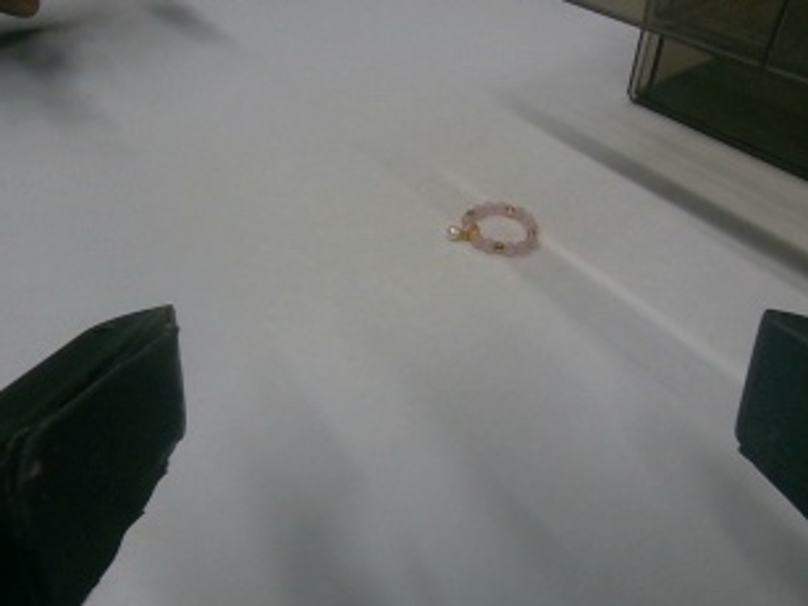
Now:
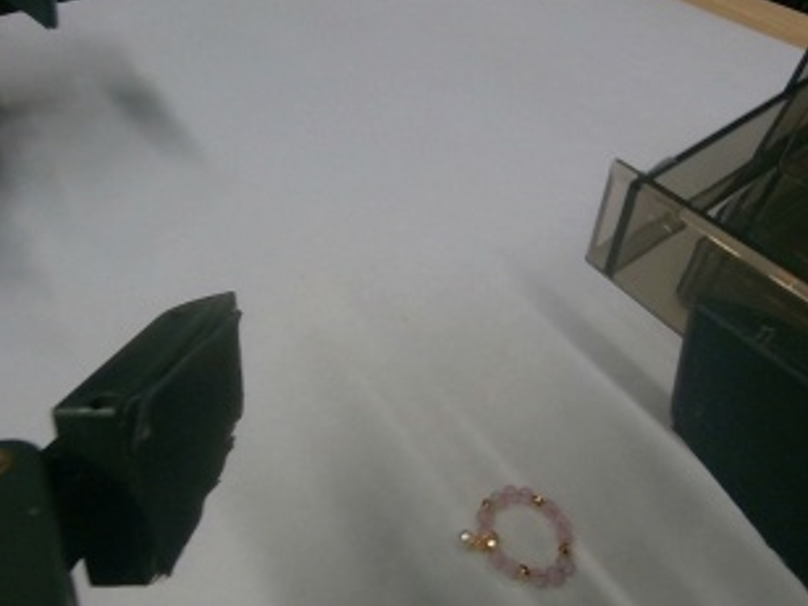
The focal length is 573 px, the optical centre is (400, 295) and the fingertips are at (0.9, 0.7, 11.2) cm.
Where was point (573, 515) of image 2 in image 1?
[537, 218]
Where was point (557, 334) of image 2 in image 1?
[529, 125]
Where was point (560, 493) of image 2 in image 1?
[528, 206]
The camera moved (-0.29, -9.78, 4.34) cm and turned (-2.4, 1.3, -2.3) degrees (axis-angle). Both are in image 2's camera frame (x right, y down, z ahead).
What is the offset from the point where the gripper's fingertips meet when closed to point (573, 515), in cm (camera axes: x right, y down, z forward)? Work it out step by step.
Same point in image 1: (537, 218)
Lens distortion: small
With the camera's turn undone = (537, 218) rotated by (2.4, -1.3, 2.3) degrees = (528, 199)
Disparity in y = 199 − 515 = -316 px
Pixels from centre = 199 − 295 = -96 px
Depth = (focal length × move down − pixels from centre × move ahead) / disparity = (573 × (-9.78) − (-96) × 4.34) / (-316) = (-5603.94 − (-416.64)) / (-316) = -5187.3 / (-316) = 16.4 cm
Right of the camera = (x − centre x) × depth / focal length = (573 − 400) × 16.4 / 573 = 5.0 cm
Down from the camera = (y − centre y) × depth / focal length = (515 − 295) × 16.4 / 573 = 6.3 cm
From the fingertips = (right, down, depth) − fingertips = (5.0, 6.3, 16.4) − (0.9, 0.7, 11.2) = (4.1, 5.6, 5.2) cm
Is that point where the fingertips would close? no
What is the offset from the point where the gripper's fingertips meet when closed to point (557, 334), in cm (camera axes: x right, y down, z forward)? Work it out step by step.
Same point in image 1: (529, 125)
Lens distortion: small
With the camera's turn undone = (529, 125) rotated by (2.4, -1.3, 2.3) degrees = (524, 105)
Disparity in y = 105 − 334 = -229 px
Pixels from centre = 105 − 295 = -190 px
Depth = (focal length × move down − pixels from centre × move ahead) / disparity = (573 × (-9.78) − (-190) × 4.34) / (-229) = (-5603.94 − (-824.6)) / (-229) = -4779.34 / (-229) = 20.9 cm
Right of the camera = (x − centre x) × depth / focal length = (557 − 400) × 20.9 / 573 = 5.7 cm
Down from the camera = (y − centre y) × depth / focal length = (334 − 295) × 20.9 / 573 = 1.4 cm
From the fingertips = (right, down, depth) − fingertips = (5.7, 1.4, 20.9) − (0.9, 0.7, 11.2) = (4.8, 0.7, 9.7) cm
Is that point where the fingertips would close? no
